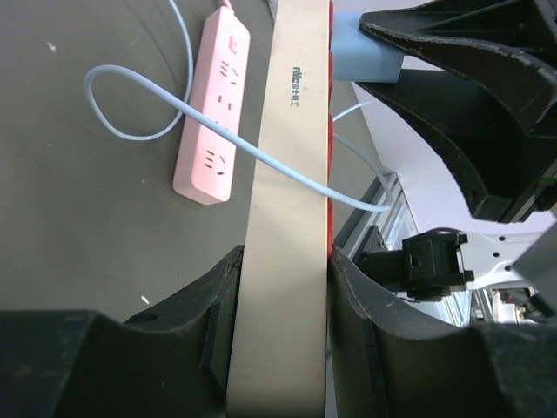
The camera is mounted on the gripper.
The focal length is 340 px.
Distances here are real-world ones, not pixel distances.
<question>How far apart, point to point, are point (189, 384) and point (341, 81)?</question>
<answer>626 mm</answer>
<question>How far apart, point to point, are point (380, 90) and point (484, 136)?</question>
<answer>64 mm</answer>
<question>How far apart, point to point, are point (125, 12) and point (412, 21)?</question>
<answer>231 mm</answer>
<question>Between point (341, 81) and point (412, 21), which is nearer the lens?</question>
<answer>point (412, 21)</answer>
<question>Tell me the distance from the viewpoint to point (189, 384).</question>
<answer>64 mm</answer>
<question>From this vantage point, how far off is point (380, 90)?</question>
<answer>206 mm</answer>
